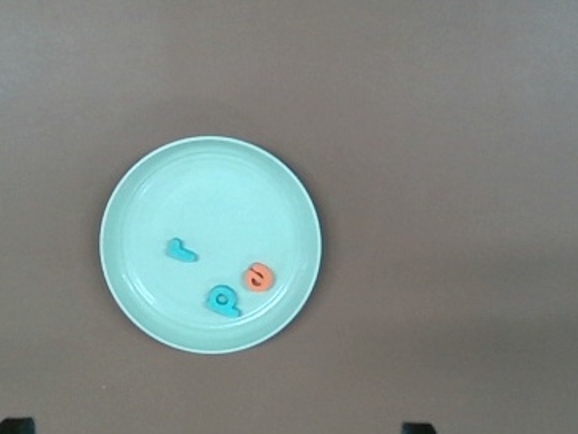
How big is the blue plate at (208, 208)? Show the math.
Real size: about 19.8 cm
Opposite edges: (112, 195), (308, 293)
Size in pixels = sqrt((308 - 112)^2 + (293 - 195)^2) = 219 px
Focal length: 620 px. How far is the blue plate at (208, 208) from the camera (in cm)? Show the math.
Distance = focal length * real size / size in pixels = 620 * 19.8 / 219 = 56.1 cm
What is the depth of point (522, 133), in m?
0.567
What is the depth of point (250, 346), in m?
0.596
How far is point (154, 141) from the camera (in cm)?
57.0
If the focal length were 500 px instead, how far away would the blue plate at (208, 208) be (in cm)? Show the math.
Distance = focal length * real size / size in pixels = 500 * 19.8 / 219 = 45.2 cm
